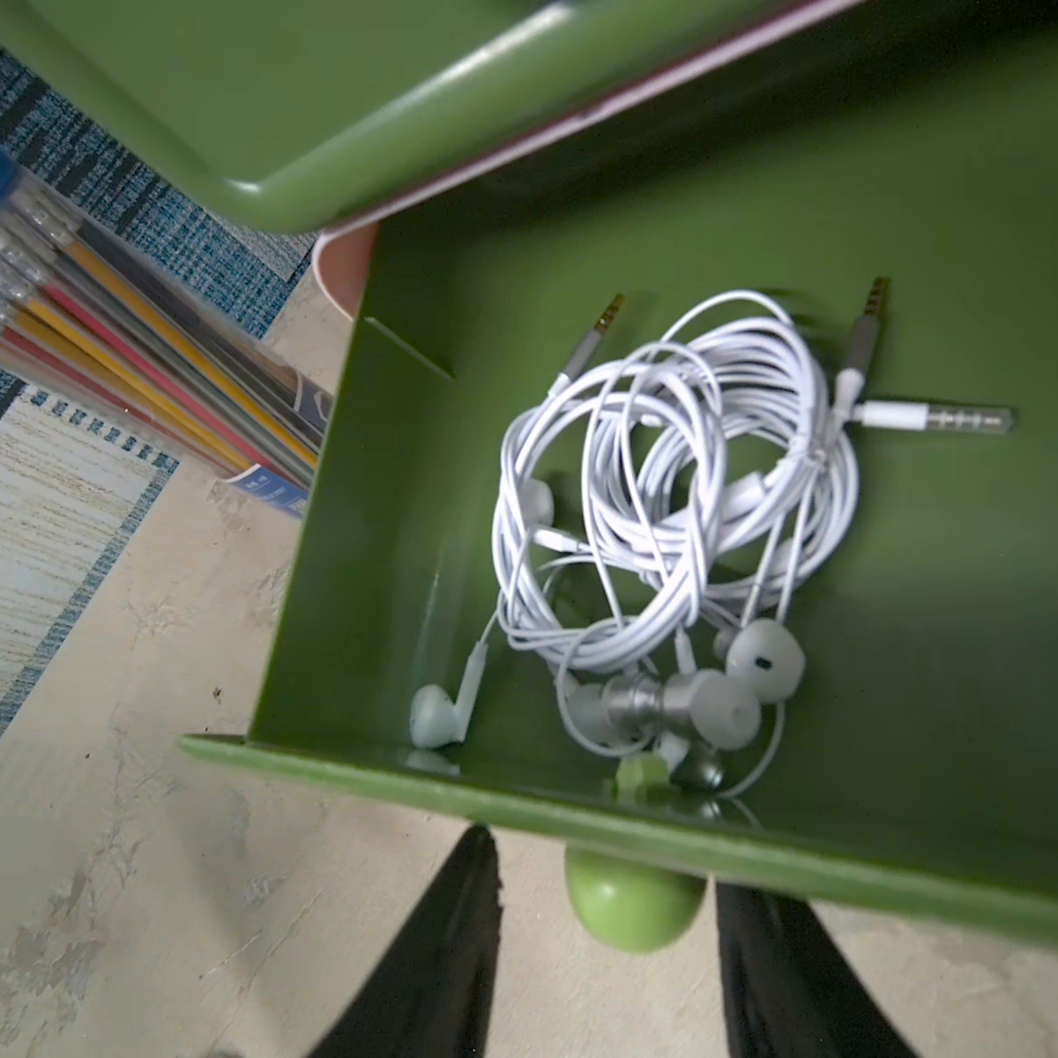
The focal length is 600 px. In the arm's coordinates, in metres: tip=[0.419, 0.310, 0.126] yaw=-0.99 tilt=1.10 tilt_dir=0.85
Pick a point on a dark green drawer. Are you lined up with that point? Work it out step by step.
Dark green drawer: at (1053, 273)
Spot straight below the gripper: (612, 863)
Gap right in the picture: about 0.092 m
Gap up in the picture: about 0.094 m
Picture right, in the arm's axes = (cos(yaw), sin(yaw)) = (cos(-0.99), sin(-0.99)) = (0.549, -0.836)
Picture up, in the arm's axes = (-sin(yaw), cos(yaw)) = (0.836, 0.549)
Move = gap right * picture right + gap up * picture up = 0.092 * (0.549, -0.836) + 0.094 * (0.836, 0.549) = (0.129, -0.025) m
Goal = tip + move = (0.419, 0.310) + (0.129, -0.025) = (0.548, 0.285) m
Length of the move = sqrt(0.129^2 + (-0.025)^2) = 0.131 m
Lined up (within 0.02 m)? 0.131 >= 0.02, so no
